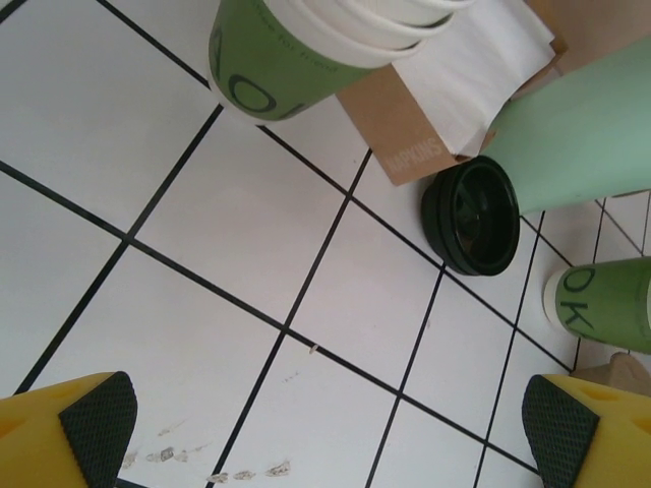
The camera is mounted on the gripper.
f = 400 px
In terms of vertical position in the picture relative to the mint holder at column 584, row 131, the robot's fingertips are further down.
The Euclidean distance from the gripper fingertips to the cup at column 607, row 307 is 33 centimeters.
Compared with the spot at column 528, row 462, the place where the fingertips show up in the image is higher.
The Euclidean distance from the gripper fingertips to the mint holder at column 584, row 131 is 29 centimeters.
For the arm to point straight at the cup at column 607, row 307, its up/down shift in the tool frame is 12 centimeters down.
